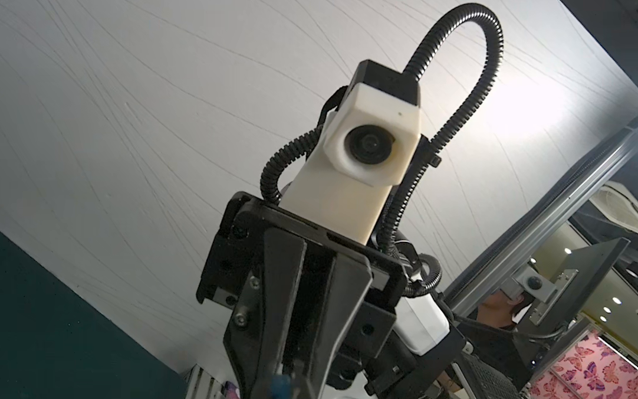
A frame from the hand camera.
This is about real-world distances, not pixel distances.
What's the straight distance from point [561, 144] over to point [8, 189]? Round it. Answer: 104 cm
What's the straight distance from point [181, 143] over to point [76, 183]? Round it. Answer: 22 cm
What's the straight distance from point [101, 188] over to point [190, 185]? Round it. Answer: 17 cm
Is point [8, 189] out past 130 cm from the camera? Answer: no
